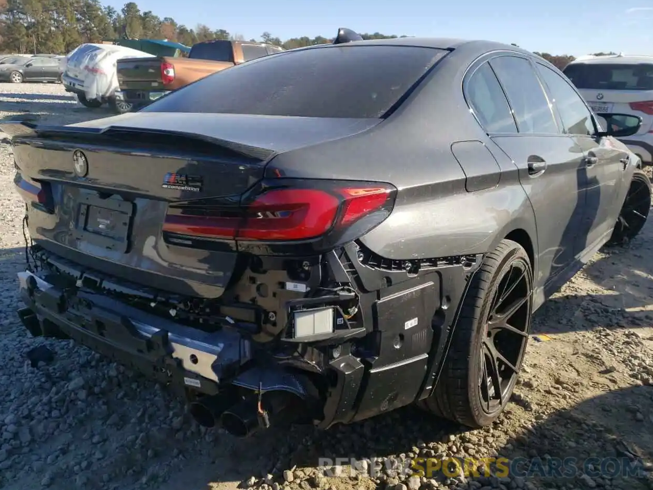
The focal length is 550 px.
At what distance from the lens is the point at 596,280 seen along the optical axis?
4.58m

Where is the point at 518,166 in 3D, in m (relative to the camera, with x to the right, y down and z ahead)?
(0.92, -0.37, 2.60)

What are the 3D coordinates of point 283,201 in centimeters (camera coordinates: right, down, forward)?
(-13, -13, 168)

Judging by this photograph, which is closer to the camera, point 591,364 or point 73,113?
point 591,364

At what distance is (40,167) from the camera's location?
7.90ft

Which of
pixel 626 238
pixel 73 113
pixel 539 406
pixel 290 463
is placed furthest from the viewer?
pixel 73 113

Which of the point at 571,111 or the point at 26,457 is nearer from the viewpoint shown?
the point at 26,457

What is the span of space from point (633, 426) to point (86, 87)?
14296 millimetres

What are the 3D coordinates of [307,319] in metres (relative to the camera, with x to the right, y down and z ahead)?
(-0.06, 0.23, 1.70)

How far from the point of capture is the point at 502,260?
2.38 metres

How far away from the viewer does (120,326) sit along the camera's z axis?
2017 mm

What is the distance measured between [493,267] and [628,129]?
271 cm

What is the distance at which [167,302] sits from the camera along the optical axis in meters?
1.97

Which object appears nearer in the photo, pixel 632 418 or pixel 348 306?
pixel 348 306

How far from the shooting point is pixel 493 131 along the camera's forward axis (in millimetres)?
2599

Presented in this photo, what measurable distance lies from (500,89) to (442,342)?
150 cm

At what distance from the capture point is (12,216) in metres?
5.90

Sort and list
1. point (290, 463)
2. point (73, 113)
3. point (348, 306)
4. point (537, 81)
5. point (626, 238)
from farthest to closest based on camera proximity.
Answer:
1. point (73, 113)
2. point (626, 238)
3. point (537, 81)
4. point (290, 463)
5. point (348, 306)

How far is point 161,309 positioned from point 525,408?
188cm

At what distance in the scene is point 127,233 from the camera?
2.06m

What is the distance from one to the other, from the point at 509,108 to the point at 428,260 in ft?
4.41

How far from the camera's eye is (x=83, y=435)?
251 centimetres

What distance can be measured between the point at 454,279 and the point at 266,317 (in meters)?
0.77
